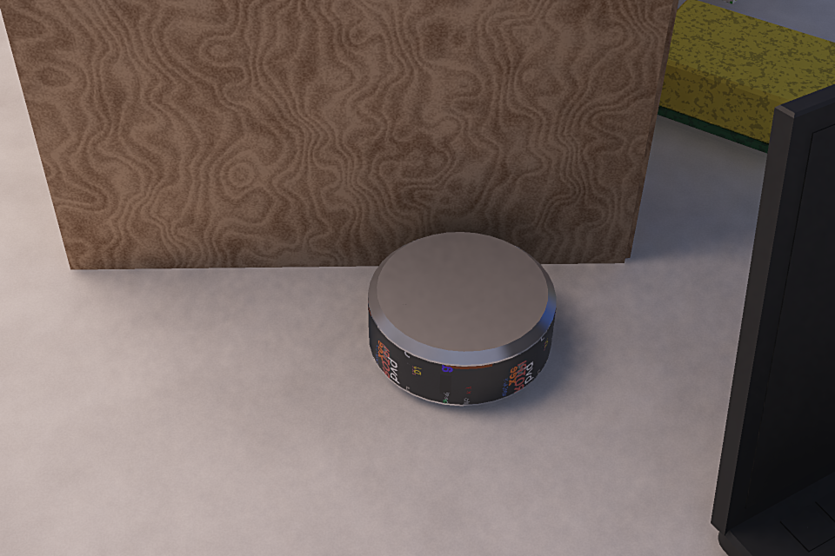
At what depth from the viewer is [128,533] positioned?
0.465 m

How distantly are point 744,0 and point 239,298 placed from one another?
41.9cm

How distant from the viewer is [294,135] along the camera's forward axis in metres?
0.523

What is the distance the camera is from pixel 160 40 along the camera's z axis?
486 millimetres

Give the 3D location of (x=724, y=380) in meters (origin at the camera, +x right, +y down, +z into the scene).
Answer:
(0.140, 0.047, 0.527)

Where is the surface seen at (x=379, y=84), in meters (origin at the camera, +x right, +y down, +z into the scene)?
(-0.017, -0.085, 0.505)

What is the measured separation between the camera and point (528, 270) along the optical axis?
0.528 meters

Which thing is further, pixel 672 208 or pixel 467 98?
pixel 672 208

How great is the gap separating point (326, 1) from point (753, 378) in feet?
0.744

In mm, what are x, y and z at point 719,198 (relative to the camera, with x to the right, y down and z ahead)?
(163, -43, 622)

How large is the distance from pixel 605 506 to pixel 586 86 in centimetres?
18.2

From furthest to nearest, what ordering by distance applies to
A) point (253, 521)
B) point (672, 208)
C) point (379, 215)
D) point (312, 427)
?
1. point (672, 208)
2. point (379, 215)
3. point (312, 427)
4. point (253, 521)

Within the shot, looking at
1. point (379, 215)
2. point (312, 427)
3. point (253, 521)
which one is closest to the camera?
point (253, 521)

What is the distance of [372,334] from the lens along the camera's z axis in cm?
51.9

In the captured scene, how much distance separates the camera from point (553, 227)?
566 mm

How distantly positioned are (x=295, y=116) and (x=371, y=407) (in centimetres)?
13.4

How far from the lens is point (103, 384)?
0.522 meters

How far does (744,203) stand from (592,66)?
16.2cm

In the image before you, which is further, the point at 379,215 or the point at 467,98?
the point at 379,215

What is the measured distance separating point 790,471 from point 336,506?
0.598 ft

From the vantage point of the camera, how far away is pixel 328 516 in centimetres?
47.2

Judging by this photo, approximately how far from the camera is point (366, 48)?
0.492 meters
